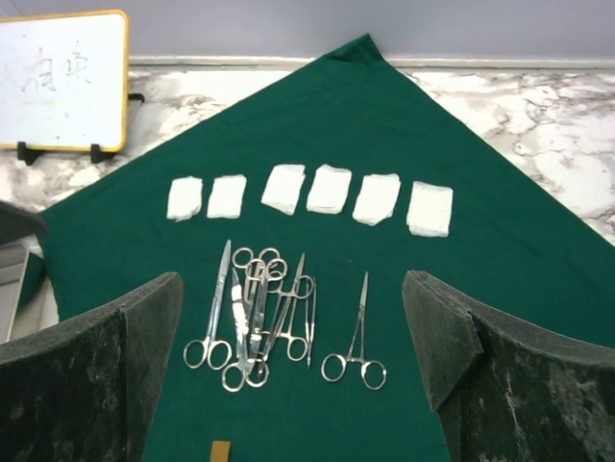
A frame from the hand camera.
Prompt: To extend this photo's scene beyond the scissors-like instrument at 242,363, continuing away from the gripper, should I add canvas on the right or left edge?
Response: left

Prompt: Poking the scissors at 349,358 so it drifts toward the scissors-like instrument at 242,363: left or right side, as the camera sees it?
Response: right

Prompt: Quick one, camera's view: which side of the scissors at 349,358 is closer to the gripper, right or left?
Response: left

